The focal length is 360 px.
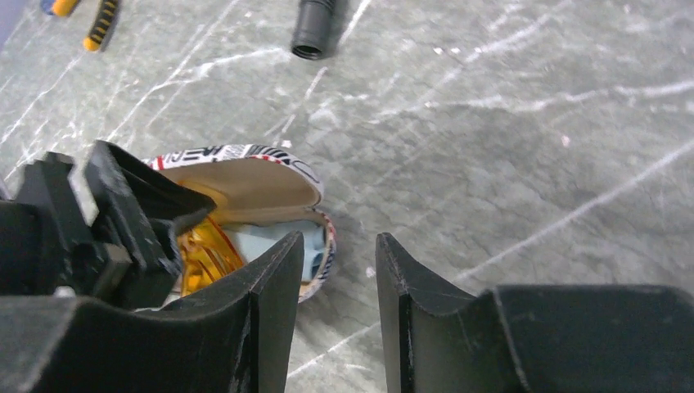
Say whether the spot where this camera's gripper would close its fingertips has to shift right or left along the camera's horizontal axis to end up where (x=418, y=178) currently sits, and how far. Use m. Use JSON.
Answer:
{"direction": "right", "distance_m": 0.045}

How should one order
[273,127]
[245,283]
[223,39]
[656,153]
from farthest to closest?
[223,39], [273,127], [656,153], [245,283]

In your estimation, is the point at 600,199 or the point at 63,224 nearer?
the point at 63,224

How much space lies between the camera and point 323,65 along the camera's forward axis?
0.259 m

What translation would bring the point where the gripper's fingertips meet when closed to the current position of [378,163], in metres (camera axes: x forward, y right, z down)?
(0.080, 0.022, -0.039)

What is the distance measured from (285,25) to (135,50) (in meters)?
0.189

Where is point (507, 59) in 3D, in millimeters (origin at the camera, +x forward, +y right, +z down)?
(205, 90, -79)

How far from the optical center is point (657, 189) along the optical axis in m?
0.167

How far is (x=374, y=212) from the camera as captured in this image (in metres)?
0.225

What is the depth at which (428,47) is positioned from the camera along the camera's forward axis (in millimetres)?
227

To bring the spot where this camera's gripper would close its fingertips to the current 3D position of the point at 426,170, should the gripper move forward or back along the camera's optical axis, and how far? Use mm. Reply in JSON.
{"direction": "forward", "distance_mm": 66}

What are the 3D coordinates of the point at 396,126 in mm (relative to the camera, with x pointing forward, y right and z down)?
(228, 28, -44)

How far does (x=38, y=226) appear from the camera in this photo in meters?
0.135

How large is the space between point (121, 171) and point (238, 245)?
10.2cm

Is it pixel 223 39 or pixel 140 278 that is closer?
pixel 140 278

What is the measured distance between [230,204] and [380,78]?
132mm

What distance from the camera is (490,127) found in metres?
0.204

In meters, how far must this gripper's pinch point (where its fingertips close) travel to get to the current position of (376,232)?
0.076

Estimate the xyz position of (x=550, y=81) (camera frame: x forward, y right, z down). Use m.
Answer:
(0.194, 0.108, -0.062)

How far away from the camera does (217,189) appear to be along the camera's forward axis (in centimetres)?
22.8

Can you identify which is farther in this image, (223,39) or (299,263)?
(223,39)

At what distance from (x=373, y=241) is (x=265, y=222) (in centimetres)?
7.9

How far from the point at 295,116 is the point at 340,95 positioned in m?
0.038

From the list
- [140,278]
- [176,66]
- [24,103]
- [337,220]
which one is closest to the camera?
[140,278]

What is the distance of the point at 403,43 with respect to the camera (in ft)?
0.770

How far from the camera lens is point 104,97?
0.373m

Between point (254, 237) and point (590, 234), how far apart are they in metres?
0.206
